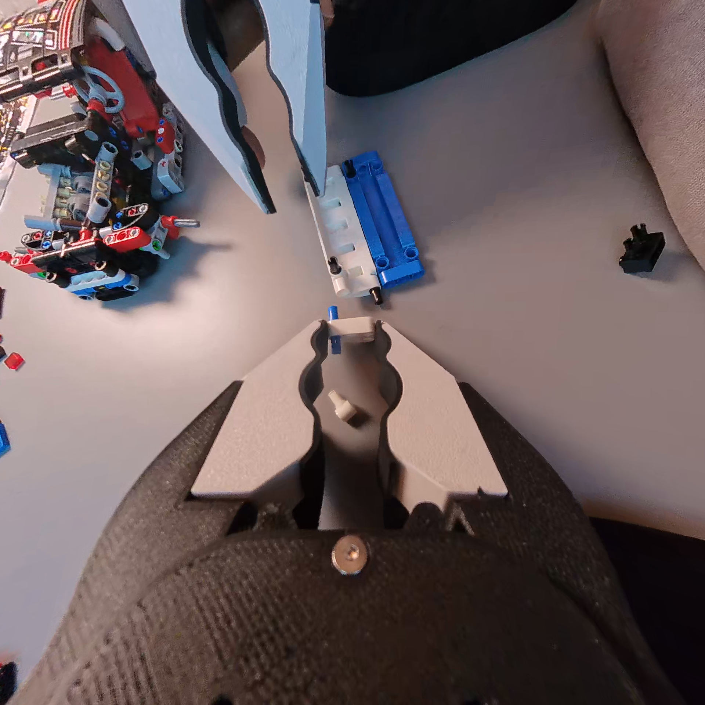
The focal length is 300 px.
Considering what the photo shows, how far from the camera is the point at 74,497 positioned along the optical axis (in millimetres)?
159

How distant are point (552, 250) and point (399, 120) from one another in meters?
0.129

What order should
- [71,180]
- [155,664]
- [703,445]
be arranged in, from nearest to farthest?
[155,664]
[703,445]
[71,180]

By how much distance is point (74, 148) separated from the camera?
163 millimetres

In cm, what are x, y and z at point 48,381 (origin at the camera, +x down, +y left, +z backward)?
(1.8, 18.8, -18.3)

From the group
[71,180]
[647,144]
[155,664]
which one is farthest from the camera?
[71,180]

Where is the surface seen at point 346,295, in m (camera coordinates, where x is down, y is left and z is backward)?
(-0.030, 0.003, -0.158)

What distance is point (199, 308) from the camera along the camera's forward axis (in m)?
0.179

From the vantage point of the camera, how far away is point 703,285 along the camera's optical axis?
13.5 cm

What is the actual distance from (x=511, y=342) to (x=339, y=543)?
12.7 cm

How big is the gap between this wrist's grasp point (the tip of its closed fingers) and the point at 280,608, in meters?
0.121

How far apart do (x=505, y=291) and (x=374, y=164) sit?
0.353 feet

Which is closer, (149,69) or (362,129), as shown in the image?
(149,69)

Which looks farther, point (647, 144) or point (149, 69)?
point (647, 144)

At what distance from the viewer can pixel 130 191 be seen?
0.193m

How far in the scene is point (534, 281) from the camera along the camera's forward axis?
0.149 m

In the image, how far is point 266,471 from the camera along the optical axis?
68 mm

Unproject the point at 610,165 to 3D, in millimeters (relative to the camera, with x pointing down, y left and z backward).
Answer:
(-101, -139, -159)

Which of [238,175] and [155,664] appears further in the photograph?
[238,175]

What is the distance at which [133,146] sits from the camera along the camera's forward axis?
0.651 ft

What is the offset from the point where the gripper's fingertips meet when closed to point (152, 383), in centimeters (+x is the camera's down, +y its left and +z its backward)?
(3.3, 11.5, -1.8)

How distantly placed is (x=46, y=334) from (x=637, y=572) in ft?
1.057

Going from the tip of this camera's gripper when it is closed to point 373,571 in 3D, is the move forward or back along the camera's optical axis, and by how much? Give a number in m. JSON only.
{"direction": "back", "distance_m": 0.104}

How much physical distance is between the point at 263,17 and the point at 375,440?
17.7cm

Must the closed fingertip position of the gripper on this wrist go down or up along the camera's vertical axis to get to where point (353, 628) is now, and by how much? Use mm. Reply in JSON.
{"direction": "down", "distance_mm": 54}

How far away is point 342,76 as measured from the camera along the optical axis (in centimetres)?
20.0

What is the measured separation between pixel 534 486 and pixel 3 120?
46.2 cm
